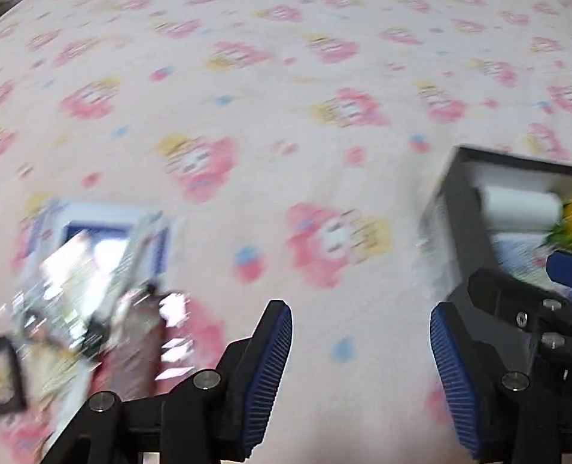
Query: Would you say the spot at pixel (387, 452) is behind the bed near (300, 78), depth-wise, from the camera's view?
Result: nope
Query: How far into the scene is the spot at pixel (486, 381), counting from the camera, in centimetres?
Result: 7.1 centimetres
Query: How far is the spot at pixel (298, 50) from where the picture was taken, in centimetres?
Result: 52.1 centimetres
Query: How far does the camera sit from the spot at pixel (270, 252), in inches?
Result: 12.9 inches
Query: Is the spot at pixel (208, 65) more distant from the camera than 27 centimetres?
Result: yep
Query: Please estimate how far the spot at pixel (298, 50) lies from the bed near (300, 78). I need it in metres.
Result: 0.084 metres
